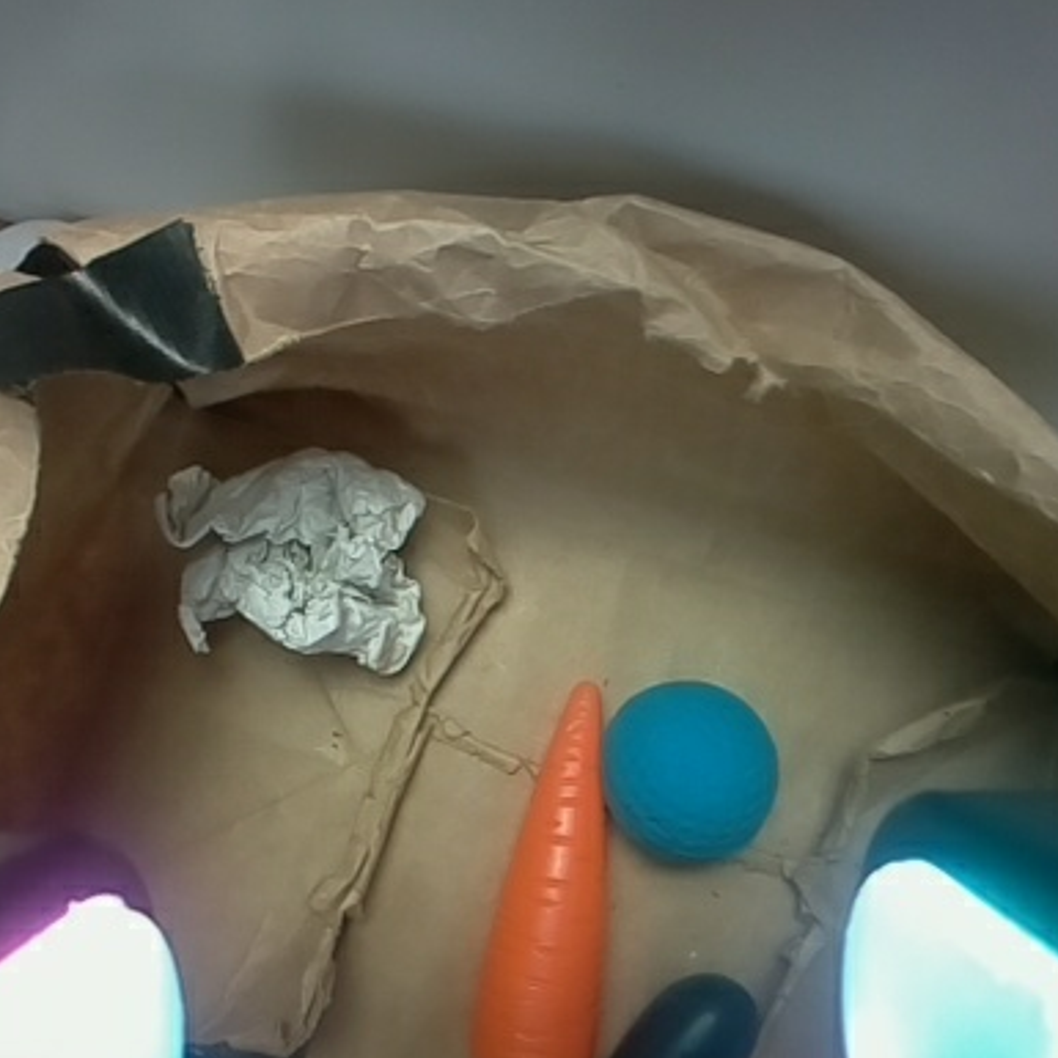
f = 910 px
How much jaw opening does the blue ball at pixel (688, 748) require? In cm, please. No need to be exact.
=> Approximately 4 centimetres.
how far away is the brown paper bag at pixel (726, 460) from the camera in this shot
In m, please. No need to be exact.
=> The brown paper bag at pixel (726, 460) sits about 0.22 metres away.
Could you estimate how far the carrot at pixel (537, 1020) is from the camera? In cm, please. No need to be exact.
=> Around 20 centimetres.
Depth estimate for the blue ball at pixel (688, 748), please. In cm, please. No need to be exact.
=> About 20 centimetres from the camera.
